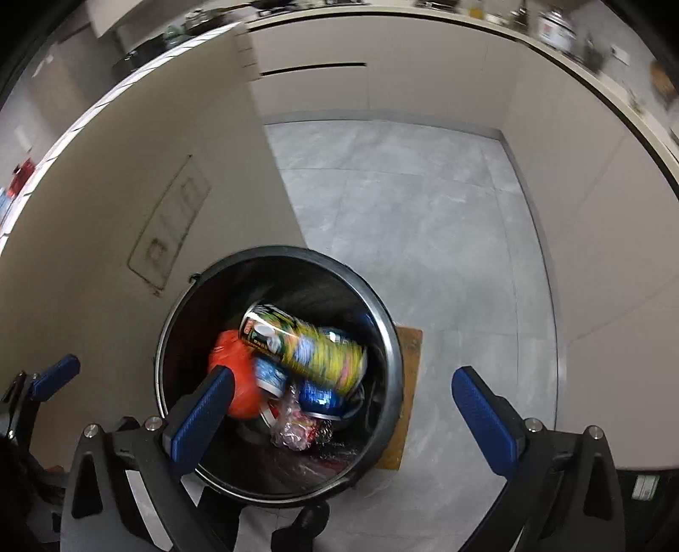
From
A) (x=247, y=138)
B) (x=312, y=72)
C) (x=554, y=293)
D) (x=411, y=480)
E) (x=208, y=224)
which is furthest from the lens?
(x=312, y=72)

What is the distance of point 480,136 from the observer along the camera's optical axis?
4.213ft

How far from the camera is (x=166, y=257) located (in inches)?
11.93

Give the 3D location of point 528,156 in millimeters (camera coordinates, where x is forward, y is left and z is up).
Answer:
(927, -927, 680)

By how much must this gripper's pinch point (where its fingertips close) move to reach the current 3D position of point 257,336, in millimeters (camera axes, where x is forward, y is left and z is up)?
(114, 83, -5)

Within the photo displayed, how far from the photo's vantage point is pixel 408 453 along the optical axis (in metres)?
0.714

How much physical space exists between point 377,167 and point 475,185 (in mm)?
510

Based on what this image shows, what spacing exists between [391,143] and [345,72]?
52.2 centimetres

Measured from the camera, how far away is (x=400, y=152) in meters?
1.252

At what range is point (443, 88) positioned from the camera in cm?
106.1

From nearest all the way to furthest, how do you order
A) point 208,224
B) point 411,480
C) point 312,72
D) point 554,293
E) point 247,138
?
1. point 208,224
2. point 247,138
3. point 411,480
4. point 554,293
5. point 312,72

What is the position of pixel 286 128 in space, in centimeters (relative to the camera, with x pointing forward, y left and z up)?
(147.7, 37.2, 109.5)

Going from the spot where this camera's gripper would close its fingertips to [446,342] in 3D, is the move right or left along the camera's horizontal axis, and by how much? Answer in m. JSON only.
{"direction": "right", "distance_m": 0.360}

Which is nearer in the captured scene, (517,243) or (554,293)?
(554,293)

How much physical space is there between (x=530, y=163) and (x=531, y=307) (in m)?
0.717

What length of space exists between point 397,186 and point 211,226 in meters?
0.975

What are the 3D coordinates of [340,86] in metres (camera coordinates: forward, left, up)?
(1.202, 0.006, 1.226)

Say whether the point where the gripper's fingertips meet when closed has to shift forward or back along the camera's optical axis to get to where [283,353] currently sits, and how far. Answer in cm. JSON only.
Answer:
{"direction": "forward", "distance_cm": 11.7}

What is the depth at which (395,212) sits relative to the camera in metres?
1.086

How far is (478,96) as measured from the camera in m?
1.029

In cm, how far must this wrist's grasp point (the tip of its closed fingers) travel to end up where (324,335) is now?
13.7

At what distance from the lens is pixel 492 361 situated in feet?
2.607

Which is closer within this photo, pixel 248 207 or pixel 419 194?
pixel 248 207

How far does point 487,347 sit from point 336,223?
2.557ft

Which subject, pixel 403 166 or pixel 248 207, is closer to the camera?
pixel 248 207

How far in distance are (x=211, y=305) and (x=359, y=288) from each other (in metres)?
0.184

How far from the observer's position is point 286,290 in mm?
313
